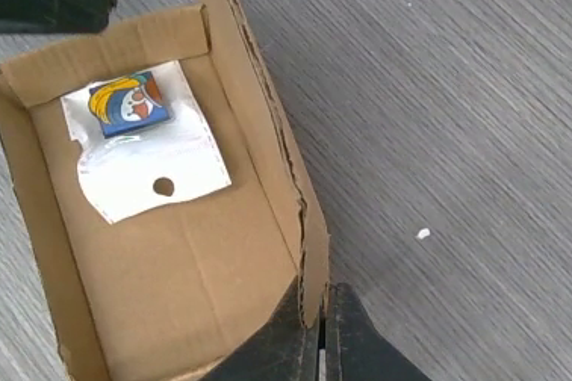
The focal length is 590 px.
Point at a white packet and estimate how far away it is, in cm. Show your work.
Position in the image: (158, 159)
Endpoints: (79, 160), (207, 122)
Size in the image = √((207 - 79)² + (160 - 122)²) = 134 px
True size ≈ 4.9 cm
Depth = focal length × true size / size in the image = 590 × 4.9 / 134 = 21.6 cm
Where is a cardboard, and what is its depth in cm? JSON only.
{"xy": [158, 292], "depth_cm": 21.9}
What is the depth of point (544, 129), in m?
0.23
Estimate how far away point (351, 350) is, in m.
0.10
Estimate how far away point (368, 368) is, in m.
0.09
